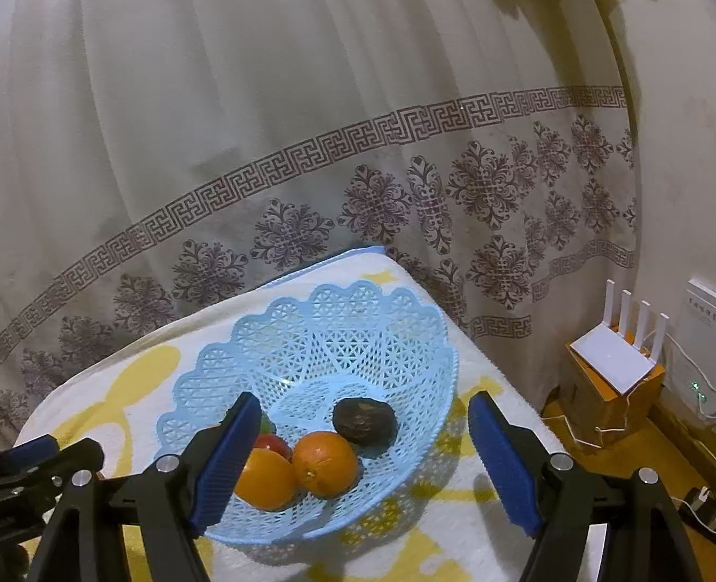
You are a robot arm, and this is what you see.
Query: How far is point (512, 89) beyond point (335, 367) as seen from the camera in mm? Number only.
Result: 203
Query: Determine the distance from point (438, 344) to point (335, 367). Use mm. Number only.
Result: 106
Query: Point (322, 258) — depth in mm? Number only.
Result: 566
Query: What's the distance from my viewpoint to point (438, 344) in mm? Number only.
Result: 195
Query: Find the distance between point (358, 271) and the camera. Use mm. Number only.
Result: 418
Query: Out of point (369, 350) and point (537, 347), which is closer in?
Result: point (369, 350)
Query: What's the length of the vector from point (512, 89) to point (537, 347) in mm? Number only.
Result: 612
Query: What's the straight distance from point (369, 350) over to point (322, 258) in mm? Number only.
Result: 331
